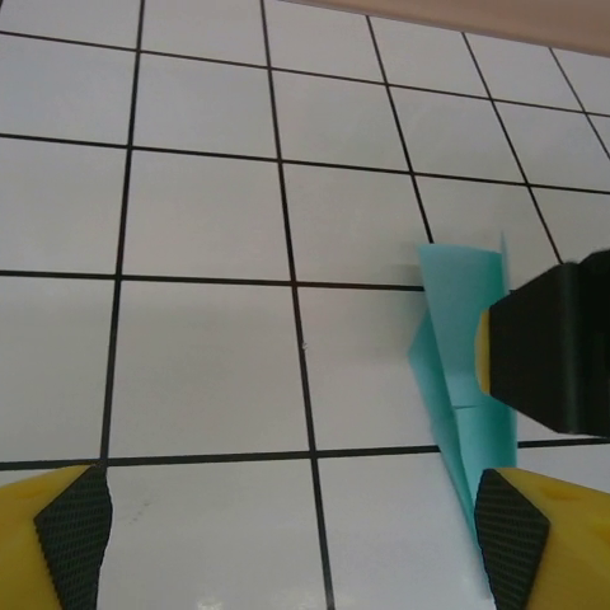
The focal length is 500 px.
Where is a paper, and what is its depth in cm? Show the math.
Position in the image: (473, 425)
Edge pixels: (454, 246), (470, 530)
Size in the image = sqrt((470 - 454)**2 + (530 - 246)**2) = 284 px
Actual size ~ 15.7 cm
Depth = focal length * actual size / size in the image = 500 * 15.7 / 284 = 27.6 cm
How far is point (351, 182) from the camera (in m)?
0.352
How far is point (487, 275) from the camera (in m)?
0.300
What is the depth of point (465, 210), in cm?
36.3
